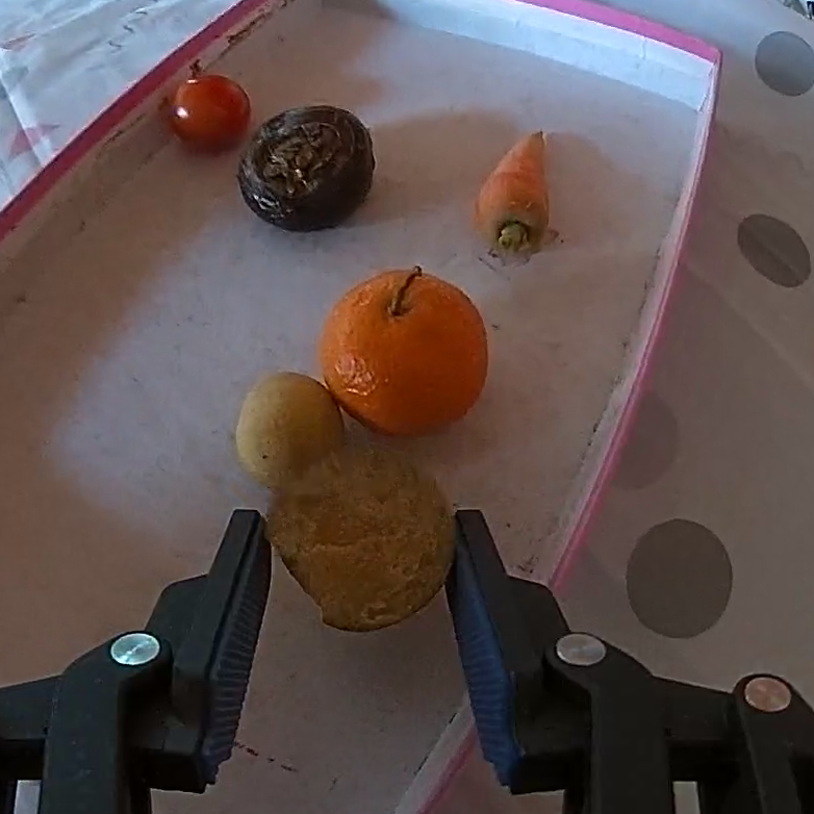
Input: I'd like the distance from the camera to the small red tomato. Answer in cm. Digits only.
Output: 21.0
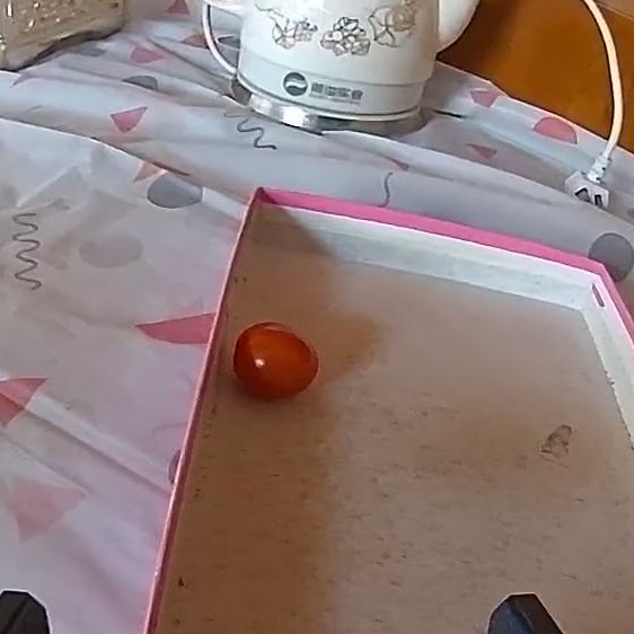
Input: I'd like the distance from the camera to the red tomato. Answer in cm. Digits only.
Output: 25.0
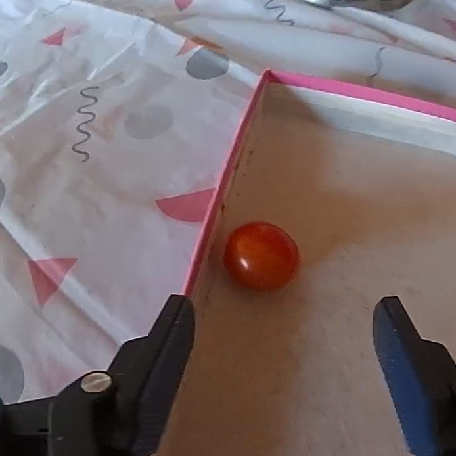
Input: I'd like the distance from the camera to the tomato located at (261, 257). Answer in cm. Digits only.
Output: 15.8
